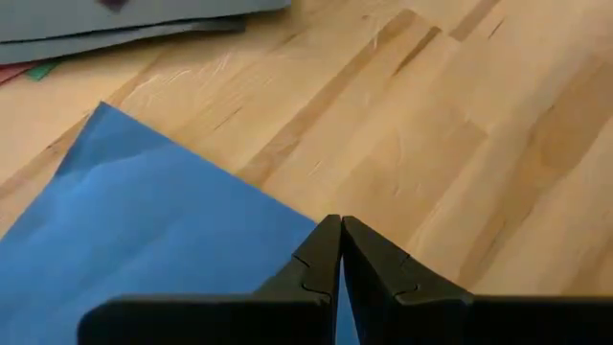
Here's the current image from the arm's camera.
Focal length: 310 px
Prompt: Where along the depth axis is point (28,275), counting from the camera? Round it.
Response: Point (28,275) sits about 14 centimetres away.

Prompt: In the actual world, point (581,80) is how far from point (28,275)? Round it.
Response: Somewhere around 31 centimetres.

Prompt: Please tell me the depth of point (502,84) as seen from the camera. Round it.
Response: Somewhere near 18 centimetres.

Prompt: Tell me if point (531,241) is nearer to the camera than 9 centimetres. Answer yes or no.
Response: No

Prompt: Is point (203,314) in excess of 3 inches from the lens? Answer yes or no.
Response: No

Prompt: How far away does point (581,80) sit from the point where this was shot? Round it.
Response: I'd estimate 18 centimetres.

